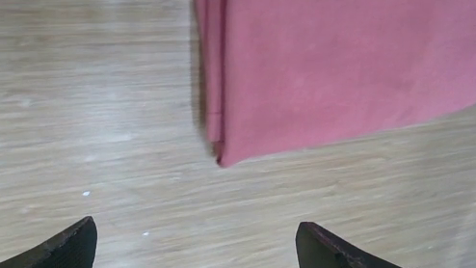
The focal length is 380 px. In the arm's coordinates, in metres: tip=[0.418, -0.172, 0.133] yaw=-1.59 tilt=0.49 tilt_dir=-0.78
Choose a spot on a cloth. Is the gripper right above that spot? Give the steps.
Cloth: pixel (332, 42)
Where the gripper would land: (137, 120)
Gap right in the picture ≈ 0.123 m
Gap up in the picture ≈ 0.045 m
Picture right, in the arm's axes = (cos(yaw), sin(yaw)) = (cos(-1.59), sin(-1.59)) = (-0.019, -1.000)
Picture up, in the arm's axes = (-sin(yaw), cos(yaw)) = (1.000, -0.019)
Move = gap right × picture right + gap up × picture up = 0.123 × (-0.019, -1.000) + 0.045 × (1.000, -0.019) = (0.043, -0.124) m
New position = tip + move = (0.418, -0.172) + (0.043, -0.124) = (0.461, -0.296) m
Distance to move = √(0.043² + (-0.124)²) = 0.131 m
Lined up (within 0.02 m)? 0.131 ≥ 0.02, so no
